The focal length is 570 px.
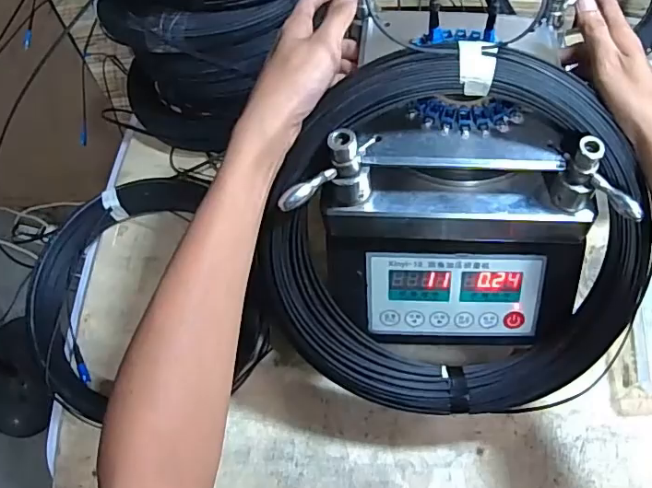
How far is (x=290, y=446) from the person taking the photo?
1.897 ft

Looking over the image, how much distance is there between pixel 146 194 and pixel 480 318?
0.475 metres

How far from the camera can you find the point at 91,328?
66.2 cm

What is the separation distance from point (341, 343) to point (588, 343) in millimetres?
205

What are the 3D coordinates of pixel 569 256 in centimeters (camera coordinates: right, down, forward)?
(20.3, 1.2, 44.4)

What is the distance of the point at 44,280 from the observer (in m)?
0.646

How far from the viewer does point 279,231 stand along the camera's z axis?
0.426m

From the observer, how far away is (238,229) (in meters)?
0.367

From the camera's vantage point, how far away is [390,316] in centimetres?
49.6

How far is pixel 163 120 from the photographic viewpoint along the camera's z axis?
77.2 centimetres

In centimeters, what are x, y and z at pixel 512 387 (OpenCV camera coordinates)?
(15.7, 12.5, 45.5)

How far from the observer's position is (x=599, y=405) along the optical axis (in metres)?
0.550

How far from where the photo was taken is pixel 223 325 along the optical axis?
13.95 inches

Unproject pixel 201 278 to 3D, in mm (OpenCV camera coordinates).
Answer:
(-77, 22, 343)
